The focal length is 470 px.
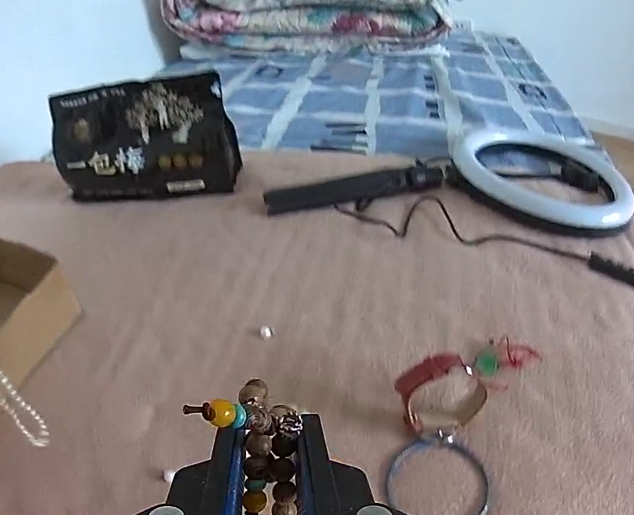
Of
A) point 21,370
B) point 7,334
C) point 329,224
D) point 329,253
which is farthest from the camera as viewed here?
point 329,224

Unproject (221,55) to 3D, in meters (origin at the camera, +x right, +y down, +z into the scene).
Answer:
(-0.237, -0.536, 1.123)

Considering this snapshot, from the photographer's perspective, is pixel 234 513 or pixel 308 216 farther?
pixel 308 216

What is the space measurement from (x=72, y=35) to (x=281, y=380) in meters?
0.88

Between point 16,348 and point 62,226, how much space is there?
248 mm

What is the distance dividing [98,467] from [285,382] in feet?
0.50

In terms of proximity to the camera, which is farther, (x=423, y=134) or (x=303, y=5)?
(x=303, y=5)

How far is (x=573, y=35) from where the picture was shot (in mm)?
1286

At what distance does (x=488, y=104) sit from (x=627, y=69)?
1.01 meters

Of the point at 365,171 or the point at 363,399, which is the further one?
the point at 365,171

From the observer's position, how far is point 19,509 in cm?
24.7

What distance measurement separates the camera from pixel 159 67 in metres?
1.16

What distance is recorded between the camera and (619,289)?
0.40m

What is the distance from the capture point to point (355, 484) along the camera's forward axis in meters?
0.09

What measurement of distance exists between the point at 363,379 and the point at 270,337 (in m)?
0.09

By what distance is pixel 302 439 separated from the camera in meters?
0.10

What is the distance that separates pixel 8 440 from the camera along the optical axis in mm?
292

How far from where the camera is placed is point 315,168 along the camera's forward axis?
1.906ft

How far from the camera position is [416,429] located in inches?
11.45

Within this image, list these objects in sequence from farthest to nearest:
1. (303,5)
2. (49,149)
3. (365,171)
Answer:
(303,5) → (49,149) → (365,171)

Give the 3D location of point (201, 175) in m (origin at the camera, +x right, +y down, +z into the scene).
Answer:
(-0.136, -0.099, 0.537)

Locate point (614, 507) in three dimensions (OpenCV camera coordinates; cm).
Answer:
(21.0, 16.0, 23.6)

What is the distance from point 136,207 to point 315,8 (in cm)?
77.3
